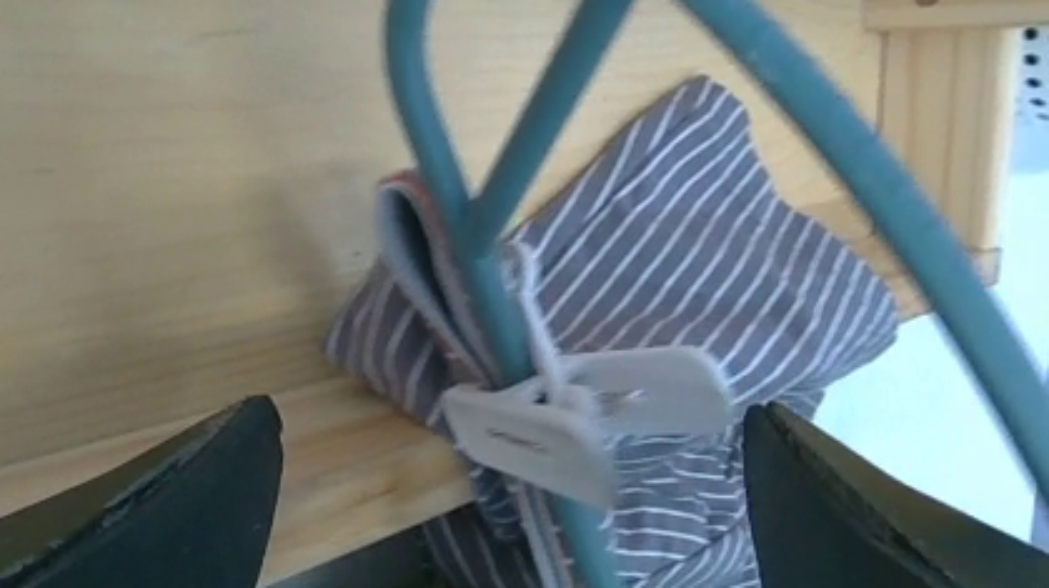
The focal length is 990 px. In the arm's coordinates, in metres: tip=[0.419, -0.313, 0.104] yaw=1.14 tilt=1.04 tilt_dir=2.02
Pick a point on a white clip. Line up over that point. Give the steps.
White clip: at (539, 431)
Spot straight below the gripper: (244, 345)
Error right in the picture: about 0.007 m
Error up in the picture: about -0.004 m
Picture right, in the arm's axes = (cos(yaw), sin(yaw)) = (cos(1.14), sin(1.14)) = (0.418, 0.909)
Picture up, in the arm's axes = (-sin(yaw), cos(yaw)) = (-0.909, 0.418)
Move = error right * picture right + error up * picture up = 0.007 * (0.418, 0.909) + (-0.004) * (-0.909, 0.418) = (0.007, 0.005) m
Goal = tip + move = (0.419, -0.313) + (0.007, 0.005) = (0.426, -0.308) m
Length of the move = sqrt(0.007^2 + 0.005^2) = 0.009 m
Lined up before moving (within 0.02 m)? 0.009 < 0.02, so yes
